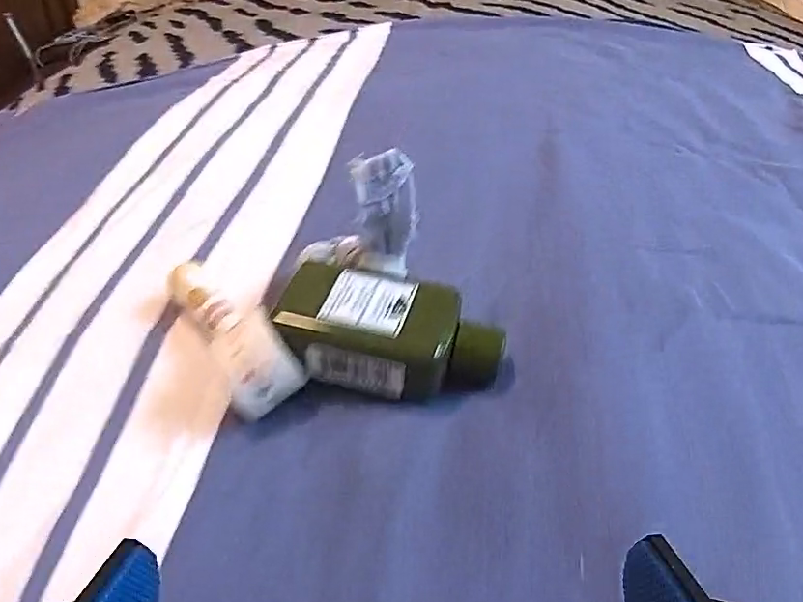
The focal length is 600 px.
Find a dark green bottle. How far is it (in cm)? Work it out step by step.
Pixel: (379, 335)
Edges: (272, 315), (501, 357)
Apparent size = sqrt((501 - 272)^2 + (357 - 315)^2) = 233 px
Physical size ≈ 8.1 cm
Depth = focal length * physical size / apparent size = 600 * 8.1 / 233 = 20.9 cm
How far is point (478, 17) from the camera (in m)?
0.642
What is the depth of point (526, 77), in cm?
45.8
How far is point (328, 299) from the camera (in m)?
0.210
